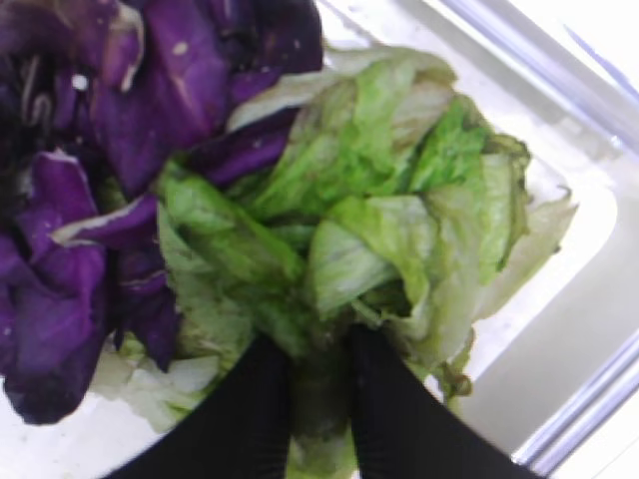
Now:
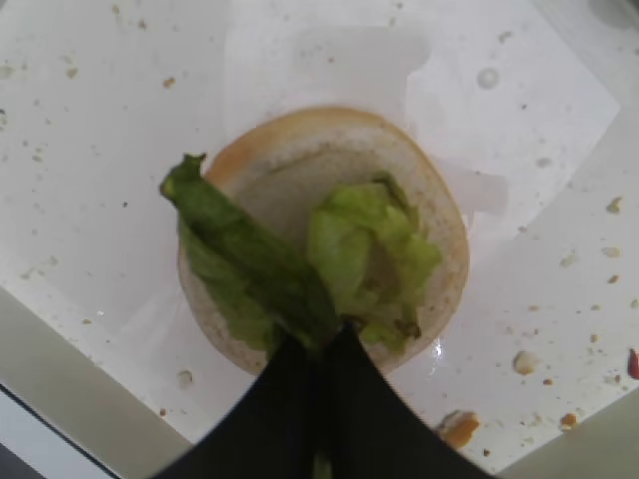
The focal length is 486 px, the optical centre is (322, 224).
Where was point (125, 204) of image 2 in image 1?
out of view
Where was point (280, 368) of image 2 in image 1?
on the gripper
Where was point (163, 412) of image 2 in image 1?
out of view
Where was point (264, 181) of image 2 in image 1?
out of view
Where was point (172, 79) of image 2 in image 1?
out of view
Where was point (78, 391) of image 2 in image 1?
out of view
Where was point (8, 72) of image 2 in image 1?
out of view
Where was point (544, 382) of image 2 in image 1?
out of view
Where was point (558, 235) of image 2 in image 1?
out of view
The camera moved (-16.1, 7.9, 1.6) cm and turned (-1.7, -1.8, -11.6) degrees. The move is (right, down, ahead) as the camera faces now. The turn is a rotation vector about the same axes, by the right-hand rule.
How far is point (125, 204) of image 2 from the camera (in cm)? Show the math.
In image 1: out of view, so can't triangulate
Depth ≈ 16.5 cm
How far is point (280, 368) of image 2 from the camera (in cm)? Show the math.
In image 1: it moves with the camera, so can't triangulate
Depth ≈ 9.2 cm
